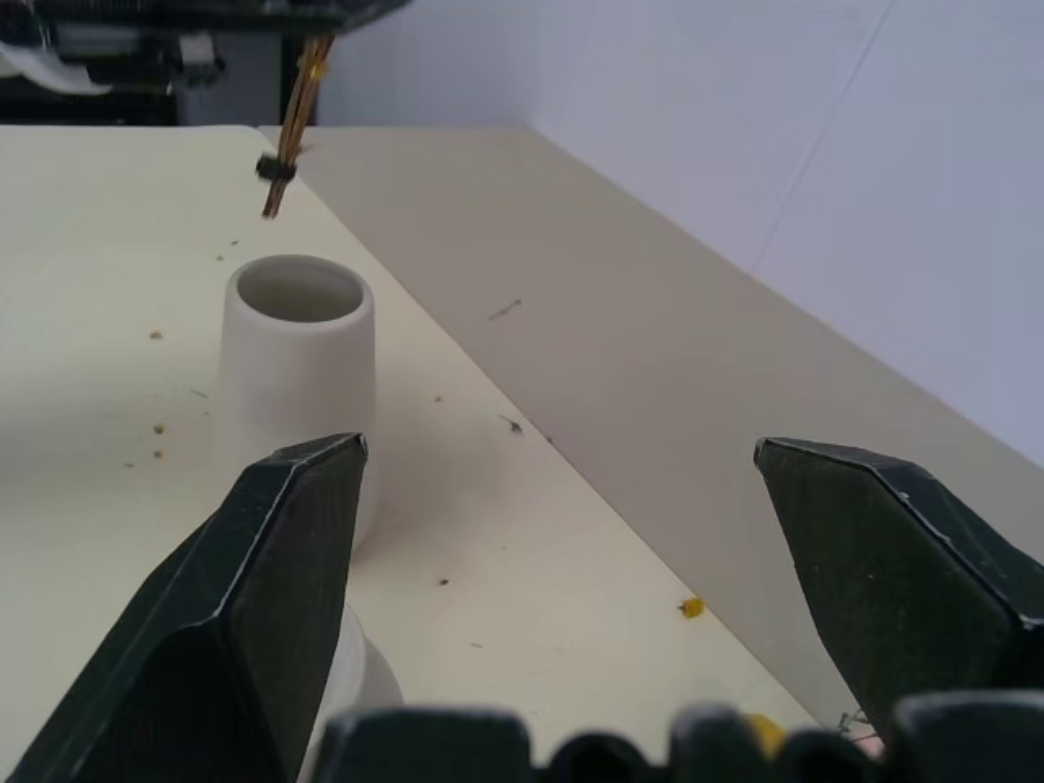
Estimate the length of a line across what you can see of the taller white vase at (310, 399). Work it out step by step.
Real size: about 6.5 cm
Opposite edges: (218, 396), (374, 402)
Size in pixels = sqrt((374 - 218)^2 + (402 - 396)^2) = 156 px
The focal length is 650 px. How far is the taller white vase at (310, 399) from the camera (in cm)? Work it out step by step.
Depth = focal length * real size / size in pixels = 650 * 6.5 / 156 = 27.1 cm
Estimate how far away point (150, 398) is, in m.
0.383
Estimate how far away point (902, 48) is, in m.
0.536
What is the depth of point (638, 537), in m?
0.402
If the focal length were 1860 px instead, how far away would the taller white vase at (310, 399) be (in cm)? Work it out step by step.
Depth = focal length * real size / size in pixels = 1860 * 6.5 / 156 = 77.5 cm
